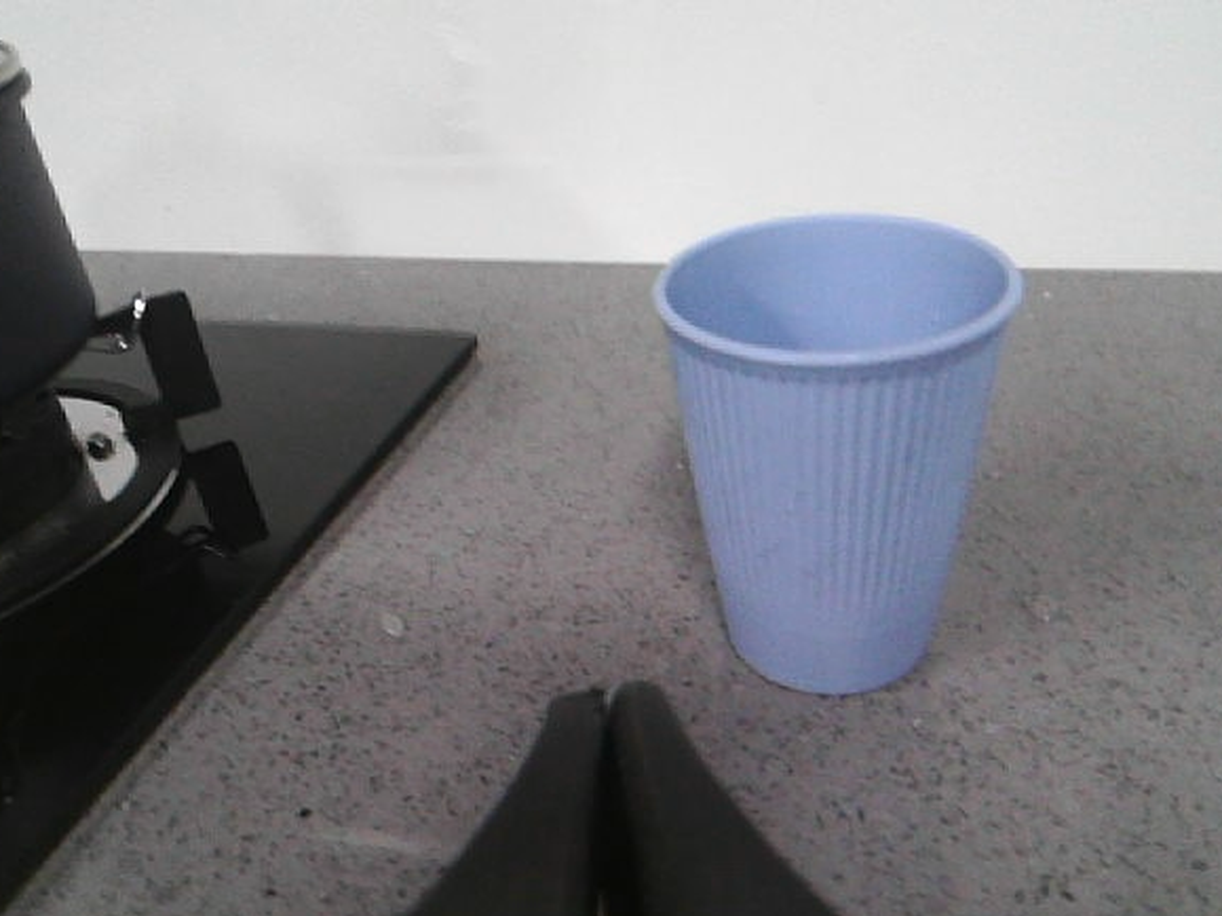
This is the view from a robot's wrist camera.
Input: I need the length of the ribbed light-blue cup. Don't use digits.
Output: Twelve centimetres.
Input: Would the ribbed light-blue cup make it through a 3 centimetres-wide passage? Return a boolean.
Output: False
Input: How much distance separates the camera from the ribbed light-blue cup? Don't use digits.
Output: Twenty-eight centimetres.
